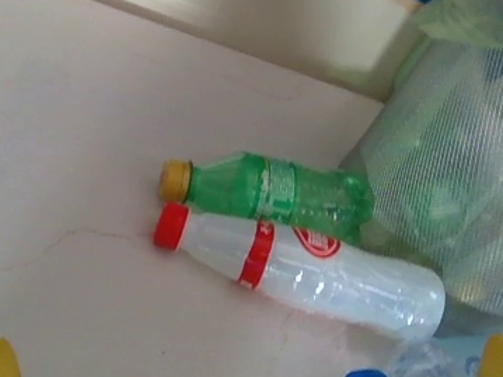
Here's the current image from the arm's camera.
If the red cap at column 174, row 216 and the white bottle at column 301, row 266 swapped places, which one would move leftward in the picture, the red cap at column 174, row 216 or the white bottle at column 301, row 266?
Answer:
the white bottle
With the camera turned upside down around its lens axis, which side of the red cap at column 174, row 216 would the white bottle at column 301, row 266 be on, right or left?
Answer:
left
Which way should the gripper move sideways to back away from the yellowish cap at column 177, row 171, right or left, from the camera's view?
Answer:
right
